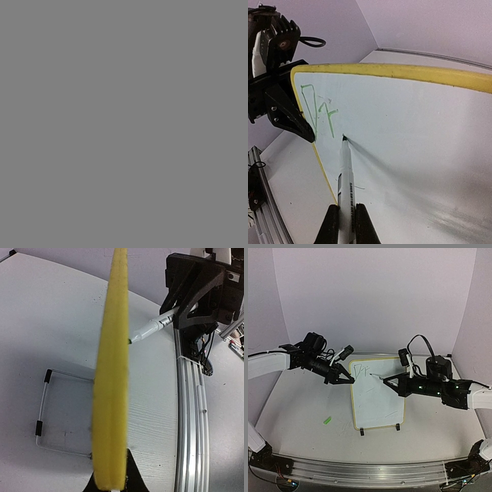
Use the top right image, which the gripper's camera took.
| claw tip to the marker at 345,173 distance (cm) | 2.4 |
